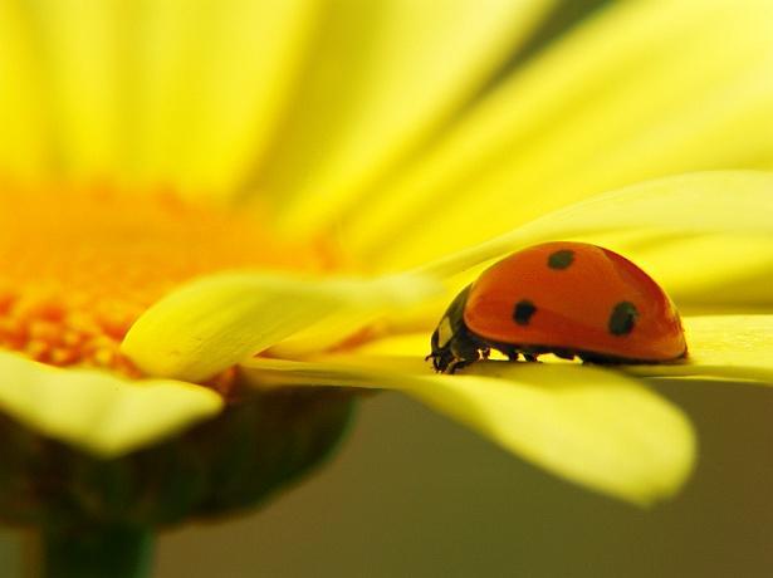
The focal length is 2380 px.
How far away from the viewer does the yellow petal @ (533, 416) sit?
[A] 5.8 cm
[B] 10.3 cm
A
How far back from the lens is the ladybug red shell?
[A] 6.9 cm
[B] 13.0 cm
A
